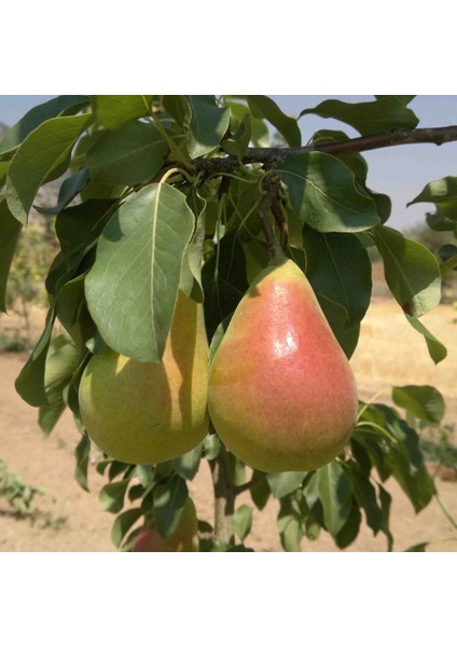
**Judging by the image, how wide do you think the pear at (281,377) is (cm)? Round it.**
7

**The pear at (281,377) — real length (cm)? Round it.**
10

**I'd like to know the distance between the leaf at (139,271) and the pear at (281,377). [cm] Round it.**
9

**What would a ruler say the leaf at (139,271) is, lengthwise (cm)? Round it.**
8

